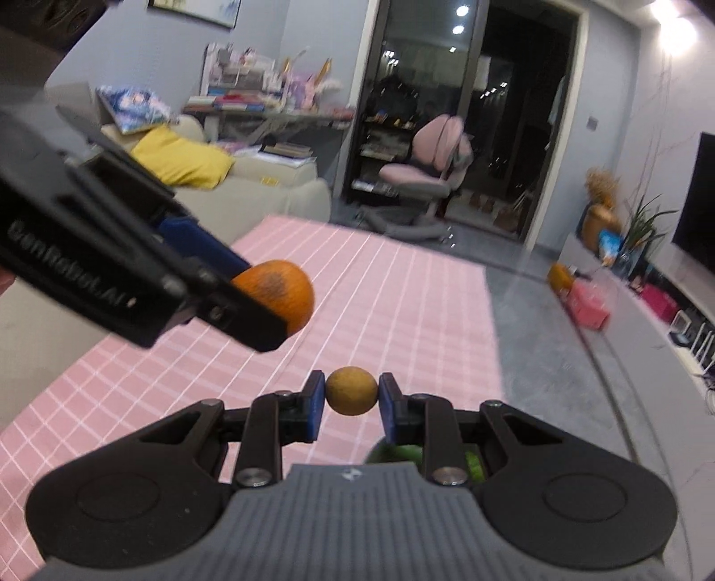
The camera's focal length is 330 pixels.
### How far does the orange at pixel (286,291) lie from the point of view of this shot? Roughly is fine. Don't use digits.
Fourteen centimetres.

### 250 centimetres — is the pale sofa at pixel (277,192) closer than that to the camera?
Yes.

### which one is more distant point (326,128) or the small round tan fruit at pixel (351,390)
Point (326,128).

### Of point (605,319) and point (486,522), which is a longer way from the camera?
Point (605,319).

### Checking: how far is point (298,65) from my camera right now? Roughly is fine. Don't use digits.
Two hundred twenty-three centimetres.

